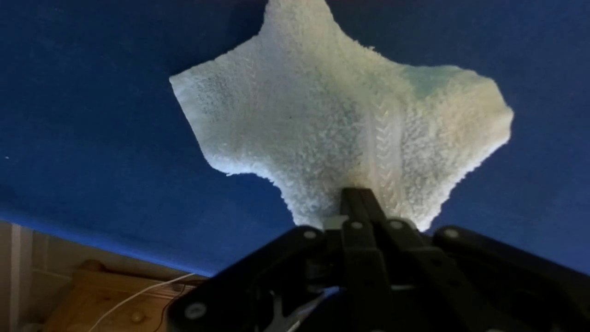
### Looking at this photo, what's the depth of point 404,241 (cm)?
11.6

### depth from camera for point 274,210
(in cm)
28.5

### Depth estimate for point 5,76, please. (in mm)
236

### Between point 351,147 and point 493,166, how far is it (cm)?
18.4

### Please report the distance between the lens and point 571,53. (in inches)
9.9

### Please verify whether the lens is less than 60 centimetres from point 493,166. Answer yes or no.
Yes

